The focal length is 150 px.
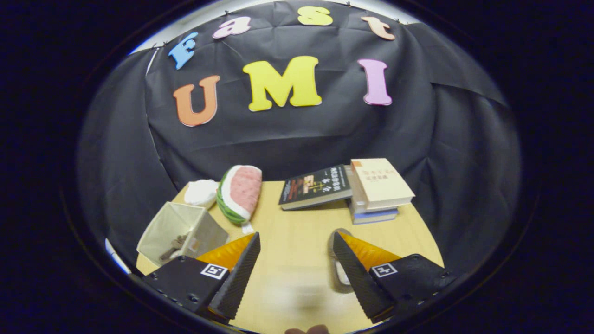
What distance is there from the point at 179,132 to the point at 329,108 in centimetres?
90.2

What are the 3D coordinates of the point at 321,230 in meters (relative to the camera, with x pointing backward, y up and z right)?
(-0.443, -0.226, 0.064)

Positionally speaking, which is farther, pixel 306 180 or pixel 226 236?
pixel 306 180

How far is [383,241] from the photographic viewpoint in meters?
0.35

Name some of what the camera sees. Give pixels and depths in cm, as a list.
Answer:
- pale shoe (339, 271): 27.3 cm

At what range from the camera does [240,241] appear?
0.11m

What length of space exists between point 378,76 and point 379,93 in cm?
11.5

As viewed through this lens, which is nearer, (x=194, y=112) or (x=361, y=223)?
(x=361, y=223)

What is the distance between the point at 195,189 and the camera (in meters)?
0.51

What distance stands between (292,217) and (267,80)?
70.5cm

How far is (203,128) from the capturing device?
0.68 metres

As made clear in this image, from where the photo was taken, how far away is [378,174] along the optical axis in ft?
1.61

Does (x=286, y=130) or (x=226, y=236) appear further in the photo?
(x=286, y=130)

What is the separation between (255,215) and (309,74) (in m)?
0.75

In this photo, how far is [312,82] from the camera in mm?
594

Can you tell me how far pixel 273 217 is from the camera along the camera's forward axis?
0.52 m

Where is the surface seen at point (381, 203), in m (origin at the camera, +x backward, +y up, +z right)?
(-0.391, -0.117, 0.239)

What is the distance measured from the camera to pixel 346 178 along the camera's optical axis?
514mm
